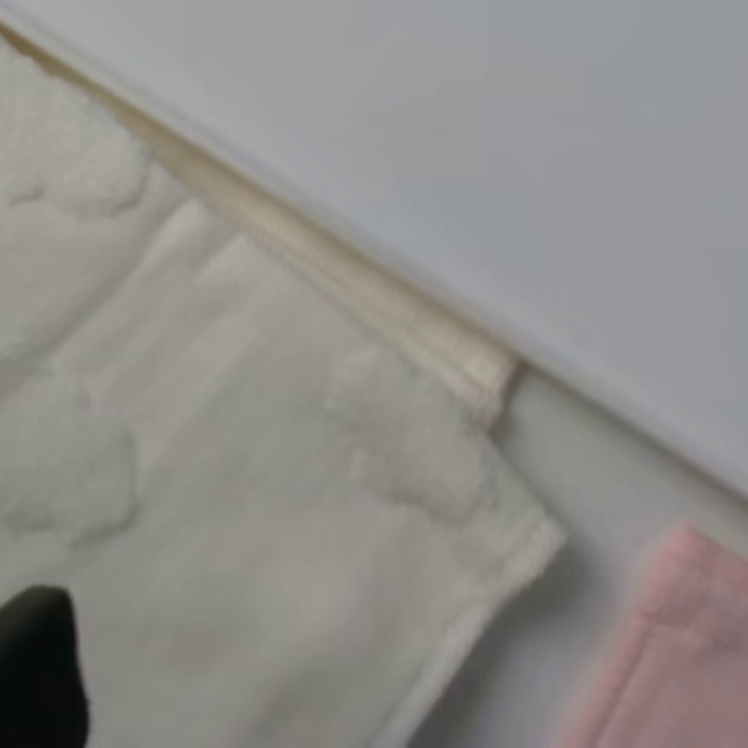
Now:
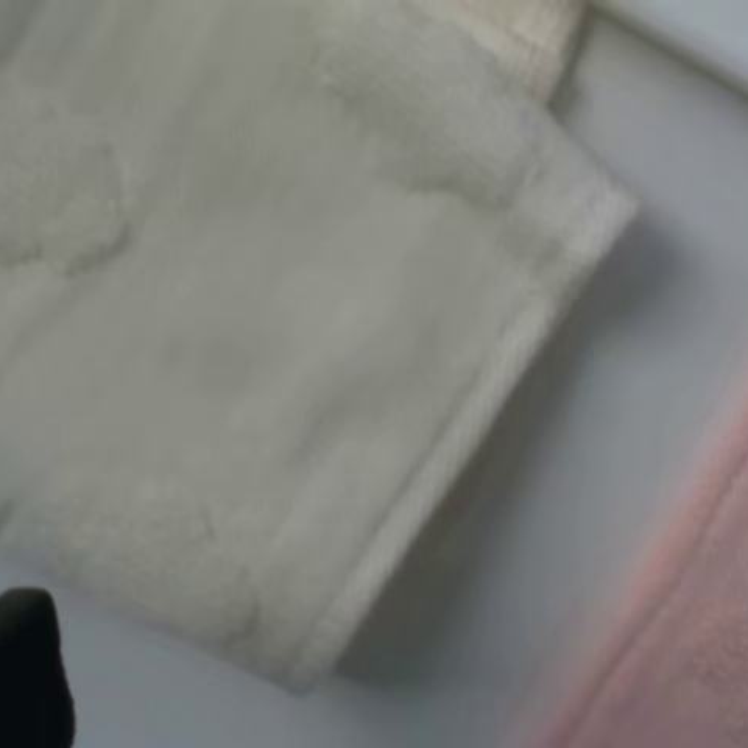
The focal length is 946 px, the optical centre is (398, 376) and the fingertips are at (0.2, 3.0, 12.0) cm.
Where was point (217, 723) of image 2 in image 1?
out of view
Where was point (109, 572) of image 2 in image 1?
out of view
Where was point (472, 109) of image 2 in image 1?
[446, 445]
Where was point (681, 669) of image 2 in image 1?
out of view
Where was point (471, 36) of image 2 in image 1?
[441, 379]
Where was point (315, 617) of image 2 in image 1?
out of view
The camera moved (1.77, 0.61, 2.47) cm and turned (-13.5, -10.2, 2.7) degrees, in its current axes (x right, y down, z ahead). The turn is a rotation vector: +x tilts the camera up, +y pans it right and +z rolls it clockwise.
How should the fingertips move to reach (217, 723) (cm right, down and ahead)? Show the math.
In image 1: out of view, so can't triangulate
Estimated depth ≈ 18.1 cm
Right of the camera = (x - centre x) × depth / focal length = (217 - 398) × 18.1 / 946 = -3.5 cm
Down from the camera = (y - centre y) × depth / focal length = (723 - 376) × 18.1 / 946 = 6.6 cm
From the fingertips = (right, down, depth) - fingertips = (-3.5, 6.6, 18.1) - (0.2, 3.0, 12.0) = (-3.7, 3.6, 6.1) cm
If I closed now, would that point be between the fingertips? no
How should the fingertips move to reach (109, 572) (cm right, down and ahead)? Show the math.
In image 1: out of view, so can't triangulate
Estimated depth ≈ 16.8 cm
Right of the camera = (x - centre x) × depth / focal length = (109 - 398) × 16.8 / 946 = -5.1 cm
Down from the camera = (y - centre y) × depth / focal length = (572 - 376) × 16.8 / 946 = 3.5 cm
From the fingertips = (right, down, depth) - fingertips = (-5.1, 3.5, 16.8) - (0.2, 3.0, 12.0) = (-5.3, 0.5, 4.8) cm
If I closed now, would that point be between the fingertips? no
